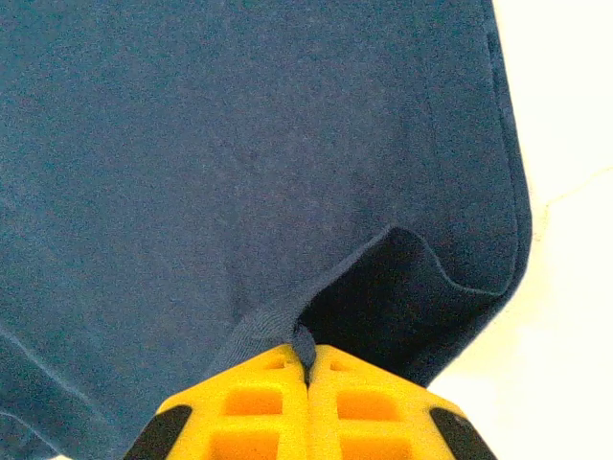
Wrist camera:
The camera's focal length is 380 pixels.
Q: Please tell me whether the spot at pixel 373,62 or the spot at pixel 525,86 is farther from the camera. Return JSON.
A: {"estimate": "spot at pixel 373,62"}
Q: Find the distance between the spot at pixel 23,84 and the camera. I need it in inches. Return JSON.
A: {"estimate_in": 10.4}
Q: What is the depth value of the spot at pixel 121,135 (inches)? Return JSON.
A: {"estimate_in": 9.1}
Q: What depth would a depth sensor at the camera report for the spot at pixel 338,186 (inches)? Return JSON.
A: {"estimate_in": 6.9}
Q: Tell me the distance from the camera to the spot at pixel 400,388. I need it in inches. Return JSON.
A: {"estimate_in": 2.7}
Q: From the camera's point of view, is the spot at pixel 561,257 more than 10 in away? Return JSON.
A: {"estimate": false}
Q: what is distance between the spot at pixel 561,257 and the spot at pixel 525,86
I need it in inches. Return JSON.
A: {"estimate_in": 2.6}
